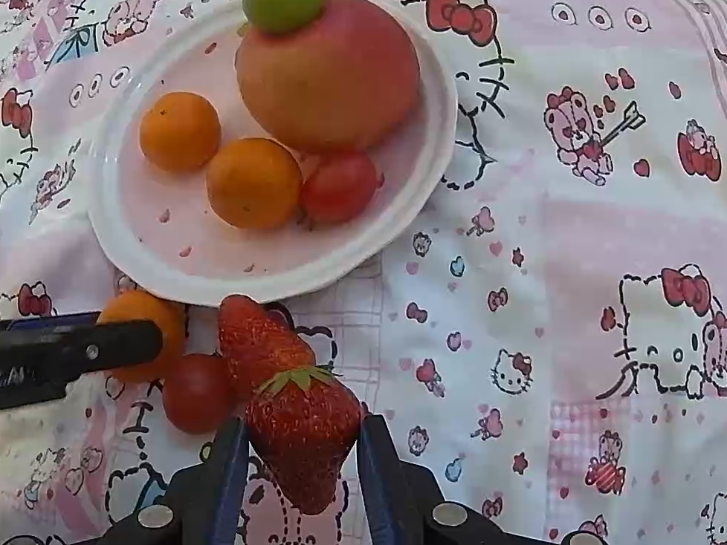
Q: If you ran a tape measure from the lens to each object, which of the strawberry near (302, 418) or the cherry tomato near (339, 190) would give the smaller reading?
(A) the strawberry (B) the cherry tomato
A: A
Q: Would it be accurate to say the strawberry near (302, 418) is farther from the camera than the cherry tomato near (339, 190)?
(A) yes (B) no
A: B
